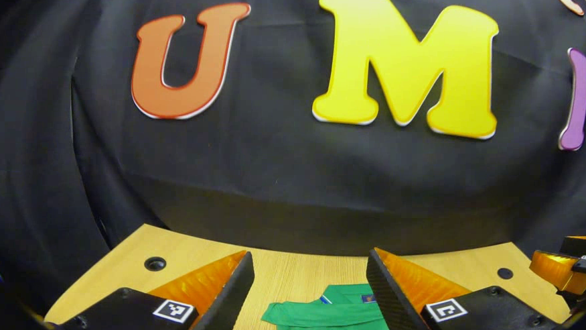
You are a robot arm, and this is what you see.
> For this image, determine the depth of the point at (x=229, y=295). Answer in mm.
89 mm.
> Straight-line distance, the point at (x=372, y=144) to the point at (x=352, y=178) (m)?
0.070 m.
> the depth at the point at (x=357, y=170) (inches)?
13.1 in.
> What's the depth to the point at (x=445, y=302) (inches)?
2.1 in.
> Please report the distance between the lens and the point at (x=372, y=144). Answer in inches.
12.3 in.
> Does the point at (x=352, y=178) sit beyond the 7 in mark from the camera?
Yes.
